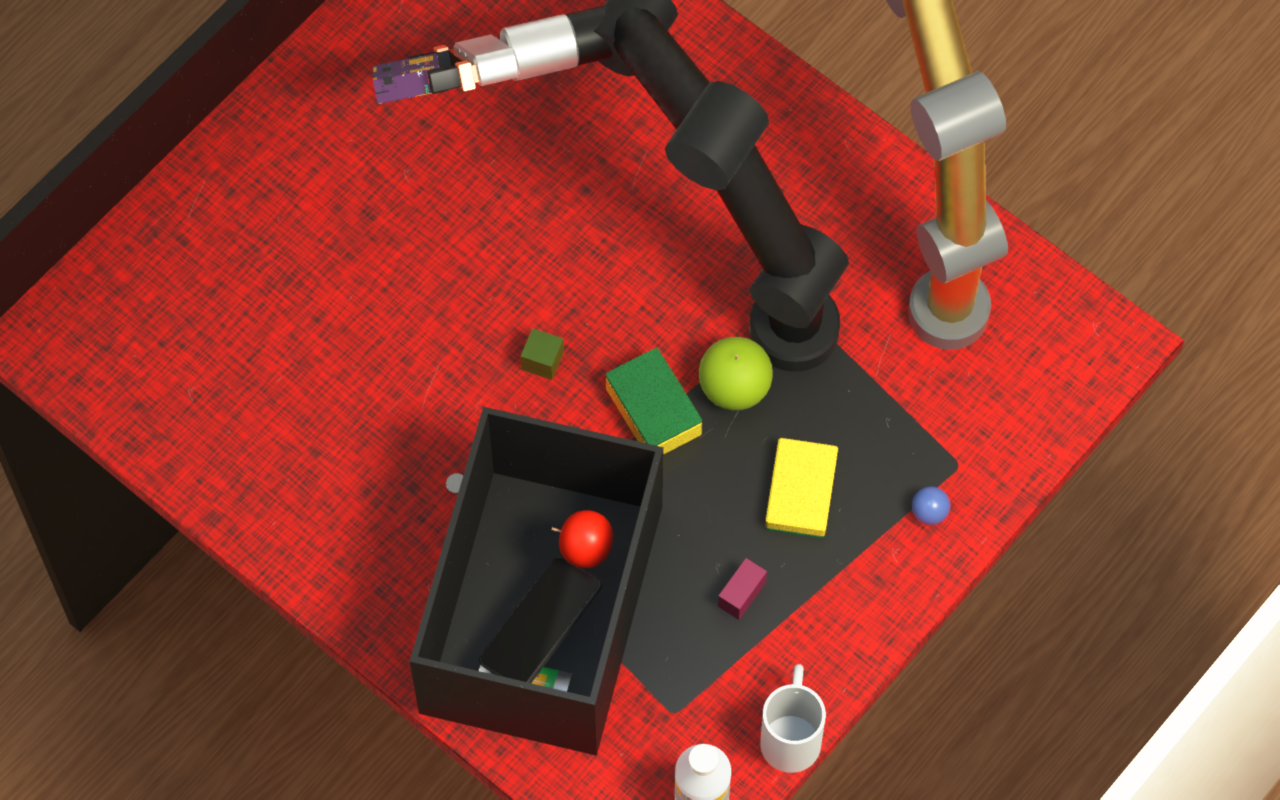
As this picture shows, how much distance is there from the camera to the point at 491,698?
372.9cm

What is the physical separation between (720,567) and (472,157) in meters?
0.587

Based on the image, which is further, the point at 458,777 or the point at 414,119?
the point at 458,777

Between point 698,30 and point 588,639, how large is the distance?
0.779 m

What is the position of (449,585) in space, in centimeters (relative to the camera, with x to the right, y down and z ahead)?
(-20.5, 20.0, 380.1)

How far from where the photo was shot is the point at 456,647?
3868 mm

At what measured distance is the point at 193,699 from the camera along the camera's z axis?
15.804ft

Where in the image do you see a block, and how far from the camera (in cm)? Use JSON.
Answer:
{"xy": [742, 589], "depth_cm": 386.1}

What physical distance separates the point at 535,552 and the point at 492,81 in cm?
53.4

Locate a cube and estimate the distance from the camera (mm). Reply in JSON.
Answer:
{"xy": [542, 354], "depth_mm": 3973}

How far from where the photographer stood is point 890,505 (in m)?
3.939

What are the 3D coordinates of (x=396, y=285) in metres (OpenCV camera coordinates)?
(-0.280, -0.132, 4.049)

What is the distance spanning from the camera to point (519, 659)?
3.797 metres

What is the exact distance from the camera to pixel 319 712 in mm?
4809

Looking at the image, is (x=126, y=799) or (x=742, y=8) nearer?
(x=126, y=799)

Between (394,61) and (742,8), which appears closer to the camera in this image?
(394,61)

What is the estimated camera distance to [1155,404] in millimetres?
4995

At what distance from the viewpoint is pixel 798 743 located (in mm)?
3723

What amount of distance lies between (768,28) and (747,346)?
139.5 cm
